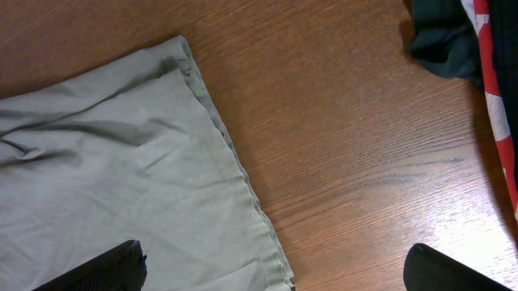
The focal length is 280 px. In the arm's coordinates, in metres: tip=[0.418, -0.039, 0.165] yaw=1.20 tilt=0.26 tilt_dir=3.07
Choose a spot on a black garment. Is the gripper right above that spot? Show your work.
Black garment: pixel (444, 44)
Spot straight below the gripper: (289, 157)
Error right in the image ≈ 0.125 m
Error up in the image ≈ 0.099 m
Image right, in the arm's axes = (cos(yaw), sin(yaw)) = (cos(1.20), sin(1.20)) = (0.362, 0.932)
Image up, in the arm's axes = (-sin(yaw), cos(yaw)) = (-0.932, 0.362)
Move = error right × image right + error up × image up = 0.125 × (0.362, 0.932) + 0.099 × (-0.932, 0.362) = (-0.047, 0.152) m
Goal = tip + move = (0.418, -0.039) + (-0.047, 0.152) = (0.371, 0.113) m
Length of the move = √((-0.047)² + 0.152²) = 0.159 m
Lined up (within 0.02 m)? 0.159 ≥ 0.02, so no
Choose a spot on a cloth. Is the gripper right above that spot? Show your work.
Cloth: pixel (122, 171)
Spot straight below the gripper: (289, 157)
Error right in the image ≈ -0.170 m
Error up in the image ≈ -0.017 m
Image right, in the arm's axes = (cos(yaw), sin(yaw)) = (cos(1.20), sin(1.20)) = (0.362, 0.932)
Image up, in the arm's axes = (-sin(yaw), cos(yaw)) = (-0.932, 0.362)
Move = error right × image right + error up × image up = -0.170 × (0.362, 0.932) + (-0.017) × (-0.932, 0.362) = (-0.046, -0.165) m
Goal = tip + move = (0.418, -0.039) + (-0.046, -0.165) = (0.372, -0.204) m
Length of the move = √((-0.046)² + (-0.165)²) = 0.171 m
Lined up (within 0.02 m)? 0.171 ≥ 0.02, so no
